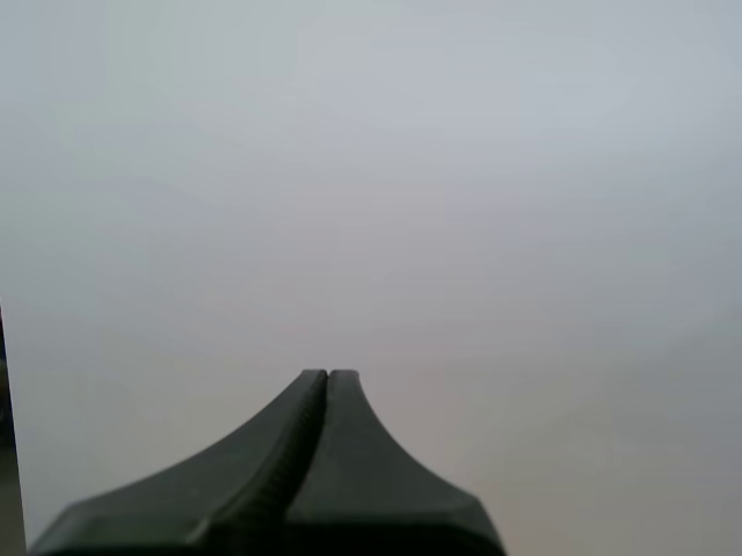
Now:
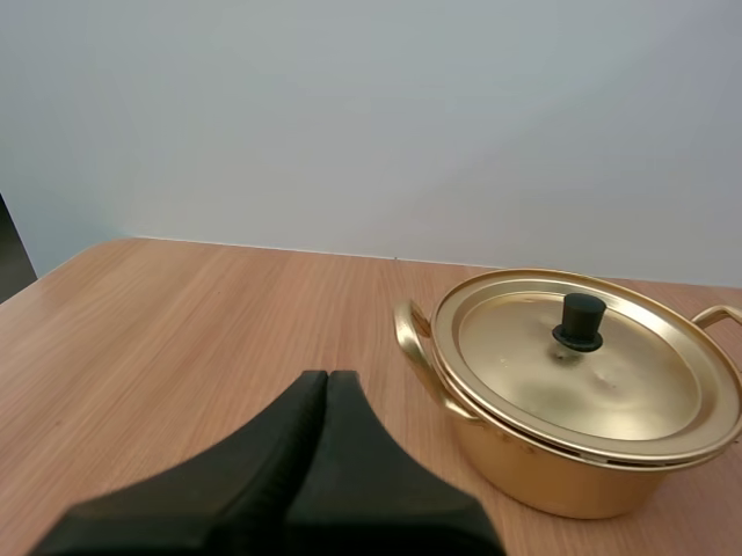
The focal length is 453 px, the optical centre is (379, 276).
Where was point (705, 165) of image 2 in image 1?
[657, 497]
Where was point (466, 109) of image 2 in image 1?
[447, 456]
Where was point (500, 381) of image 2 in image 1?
out of view
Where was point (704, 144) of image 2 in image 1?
[651, 480]
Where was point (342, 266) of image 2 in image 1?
out of view
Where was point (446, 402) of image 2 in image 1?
out of view
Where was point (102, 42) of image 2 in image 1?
[153, 408]
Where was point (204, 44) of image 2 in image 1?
[233, 409]
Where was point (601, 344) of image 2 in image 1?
out of view
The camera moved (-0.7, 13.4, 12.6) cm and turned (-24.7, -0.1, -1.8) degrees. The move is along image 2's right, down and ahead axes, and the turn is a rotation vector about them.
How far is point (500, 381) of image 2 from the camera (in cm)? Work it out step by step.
Same point in image 1: out of view, so can't triangulate
Estimated depth ~ 23.7 cm
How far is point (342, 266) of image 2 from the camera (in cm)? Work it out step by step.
Same point in image 1: out of view, so can't triangulate
Estimated depth ~ 48.6 cm
